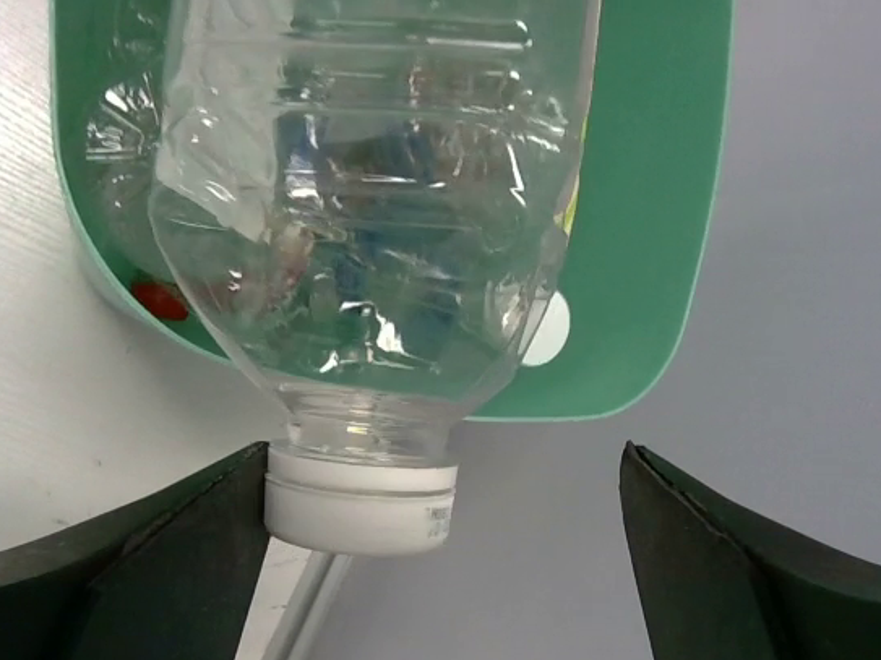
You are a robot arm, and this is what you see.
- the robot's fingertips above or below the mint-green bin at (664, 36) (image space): below
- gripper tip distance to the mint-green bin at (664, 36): 8in
